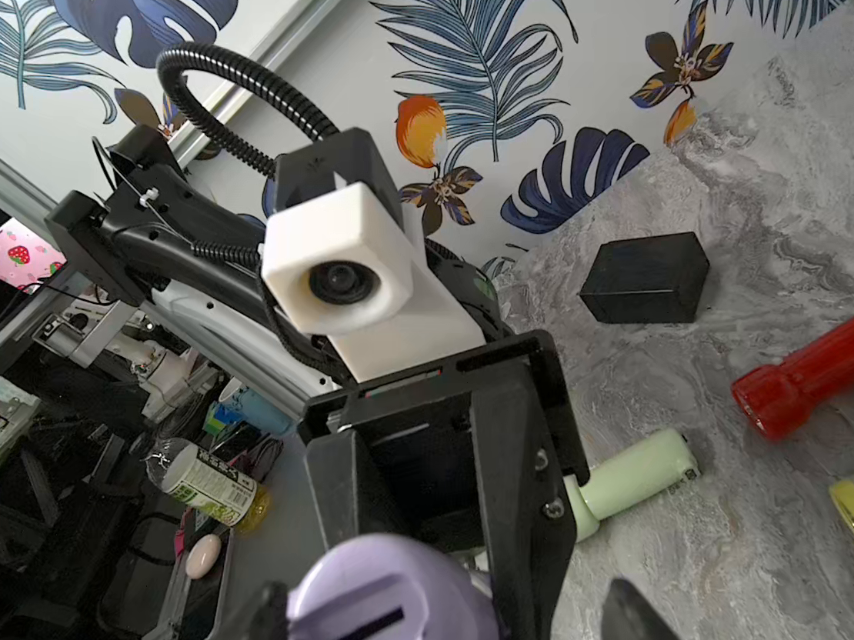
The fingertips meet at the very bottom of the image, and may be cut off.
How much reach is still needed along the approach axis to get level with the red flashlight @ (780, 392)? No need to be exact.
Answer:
24 centimeters
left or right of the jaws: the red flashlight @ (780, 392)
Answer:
right
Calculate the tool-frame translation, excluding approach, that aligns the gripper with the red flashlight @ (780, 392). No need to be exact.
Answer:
23 centimeters to the right, then 12 centimeters down
